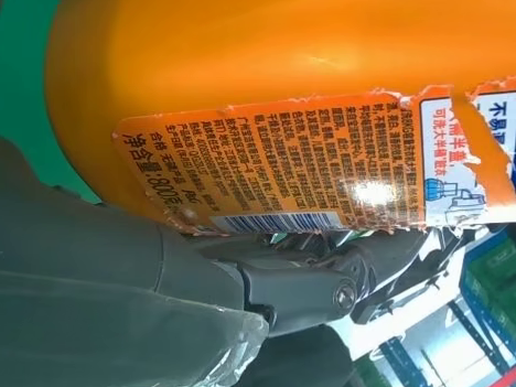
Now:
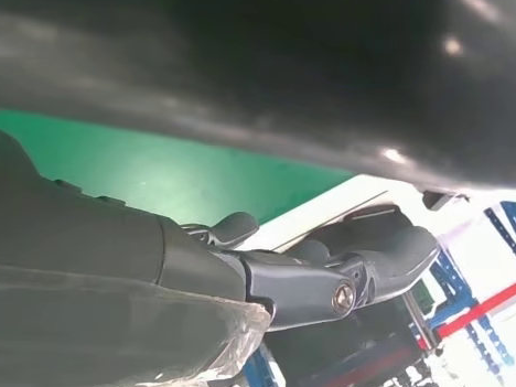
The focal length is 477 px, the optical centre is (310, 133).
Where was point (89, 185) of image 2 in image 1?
out of view
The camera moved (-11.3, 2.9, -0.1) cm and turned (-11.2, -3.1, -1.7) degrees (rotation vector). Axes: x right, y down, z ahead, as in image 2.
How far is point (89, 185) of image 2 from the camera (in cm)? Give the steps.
Match in image 1: out of view, so can't triangulate
Estimated depth ≈ 53.5 cm
